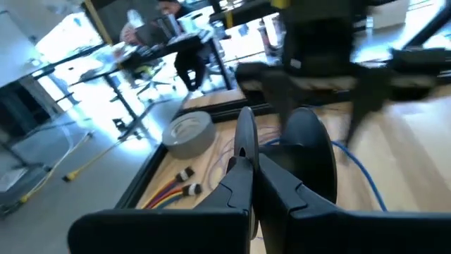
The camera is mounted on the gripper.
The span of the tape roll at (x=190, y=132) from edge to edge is 0.13 m.
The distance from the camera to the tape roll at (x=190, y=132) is 0.56 m.
